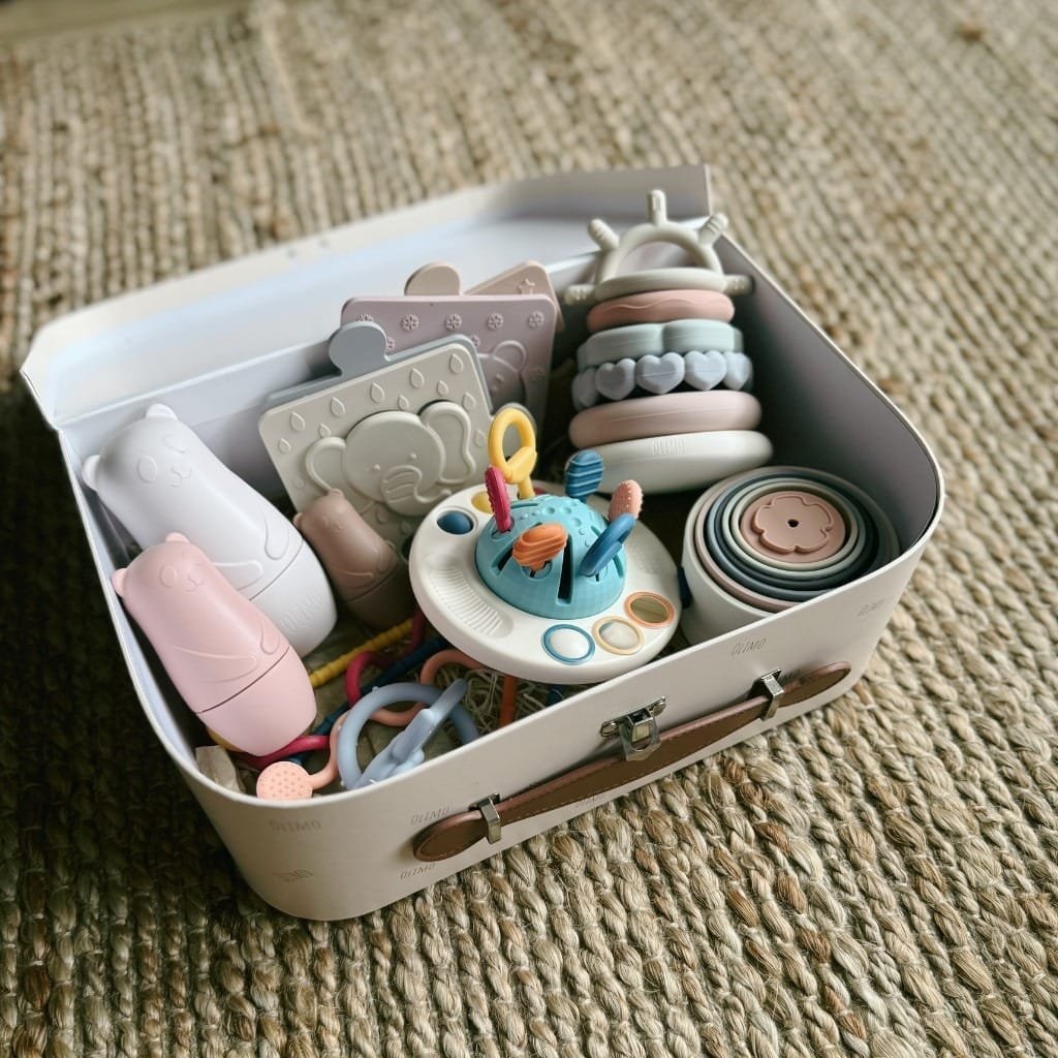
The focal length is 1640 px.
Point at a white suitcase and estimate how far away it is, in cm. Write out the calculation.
Location: (270, 350)
Endpoints: (35, 395), (879, 635)
Apparent span = √((879 − 35)² + (635 − 395)²) = 877 px
Physical span ≈ 39.4 cm
Distance = focal length × physical span ÷ apparent span = 1640 × 39.4 ÷ 877 = 73.7 cm
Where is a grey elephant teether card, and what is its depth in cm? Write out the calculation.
Location: (383, 429)
Endpoints: (269, 456), (489, 401)
Apparent span = √((489 − 269)² + (456 − 401)²) = 227 px
Physical span ≈ 10.3 cm
Distance = focal length × physical span ÷ apparent span = 1640 × 10.3 ÷ 227 = 74.4 cm
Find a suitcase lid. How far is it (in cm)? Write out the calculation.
Location: (322, 281)
Endpoints: (27, 377), (698, 165)
Apparent span = √((698 − 27)² + (377 − 165)²) = 704 px
Physical span ≈ 34.3 cm
Distance = focal length × physical span ÷ apparent span = 1640 × 34.3 ÷ 704 = 79.9 cm
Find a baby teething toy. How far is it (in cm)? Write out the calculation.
Location: (545, 571)
Endpoints: (429, 517), (672, 632)
Apparent span = √((672 − 429)² + (632 − 517)²) = 269 px
Physical span ≈ 11.5 cm
Distance = focal length × physical span ÷ apparent span = 1640 × 11.5 ÷ 269 = 70.1 cm
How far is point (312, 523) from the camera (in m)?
0.739
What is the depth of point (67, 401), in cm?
75.5
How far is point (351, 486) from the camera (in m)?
0.761
